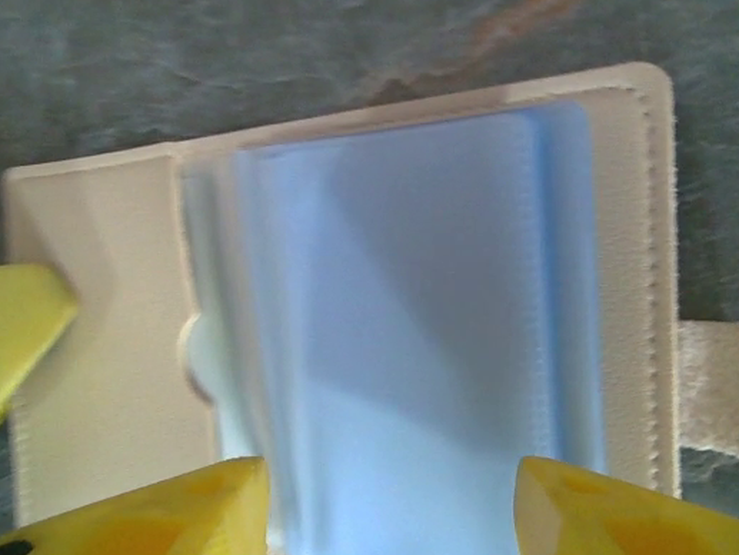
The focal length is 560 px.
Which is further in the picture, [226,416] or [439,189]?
[226,416]

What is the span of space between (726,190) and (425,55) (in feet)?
0.18

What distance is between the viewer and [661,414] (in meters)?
0.10

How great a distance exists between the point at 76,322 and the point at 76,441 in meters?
0.04

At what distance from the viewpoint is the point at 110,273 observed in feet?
0.48

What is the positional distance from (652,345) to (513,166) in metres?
0.04

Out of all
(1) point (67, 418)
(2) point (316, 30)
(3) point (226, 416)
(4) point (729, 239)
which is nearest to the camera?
(4) point (729, 239)

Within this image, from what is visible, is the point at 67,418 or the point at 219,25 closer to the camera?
the point at 219,25

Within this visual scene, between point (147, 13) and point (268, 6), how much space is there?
0.109ft

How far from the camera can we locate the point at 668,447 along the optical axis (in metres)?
0.10

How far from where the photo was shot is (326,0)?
0.11 meters

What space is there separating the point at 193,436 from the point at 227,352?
2.7cm

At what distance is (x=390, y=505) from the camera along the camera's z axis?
0.12m

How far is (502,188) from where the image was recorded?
96mm

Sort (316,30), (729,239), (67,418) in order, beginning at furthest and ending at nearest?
(67,418)
(316,30)
(729,239)

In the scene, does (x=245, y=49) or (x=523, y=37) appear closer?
(x=523, y=37)

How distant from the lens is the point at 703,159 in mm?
85

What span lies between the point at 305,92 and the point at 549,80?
0.160 feet

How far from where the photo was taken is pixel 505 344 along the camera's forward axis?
0.332ft

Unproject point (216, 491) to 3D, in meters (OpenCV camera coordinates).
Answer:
(-0.021, 0.030, 0.079)

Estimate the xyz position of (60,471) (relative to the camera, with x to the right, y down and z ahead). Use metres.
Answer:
(-0.090, 0.057, 0.167)

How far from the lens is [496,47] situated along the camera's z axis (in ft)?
0.32

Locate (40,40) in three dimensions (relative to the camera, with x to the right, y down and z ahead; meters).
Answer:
(-0.084, -0.061, 0.145)
